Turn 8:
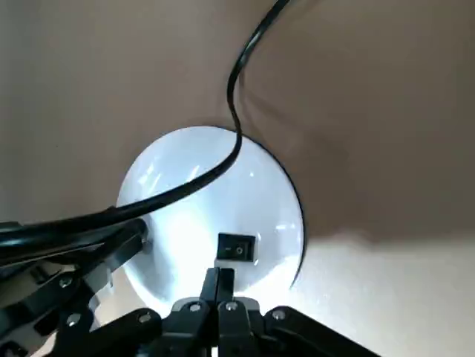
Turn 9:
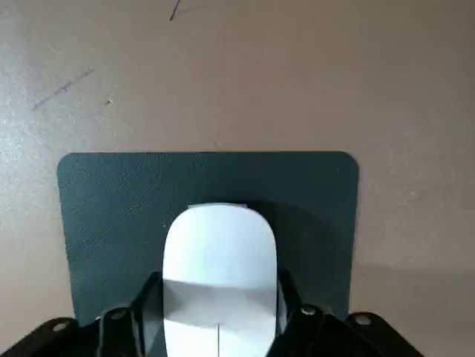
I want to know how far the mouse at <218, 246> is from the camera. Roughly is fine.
14 centimetres
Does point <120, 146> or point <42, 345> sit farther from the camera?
point <120, 146>
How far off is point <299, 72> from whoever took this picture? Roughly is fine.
14 centimetres
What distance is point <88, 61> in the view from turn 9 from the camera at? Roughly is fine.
14 centimetres
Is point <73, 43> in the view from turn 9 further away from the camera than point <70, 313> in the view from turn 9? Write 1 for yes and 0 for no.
0
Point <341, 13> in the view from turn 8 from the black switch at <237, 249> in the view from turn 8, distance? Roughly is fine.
16 centimetres
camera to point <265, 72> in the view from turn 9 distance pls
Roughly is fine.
14 centimetres
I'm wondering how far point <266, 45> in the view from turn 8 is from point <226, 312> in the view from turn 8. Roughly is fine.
16 centimetres
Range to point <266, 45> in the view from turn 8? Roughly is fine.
19 centimetres
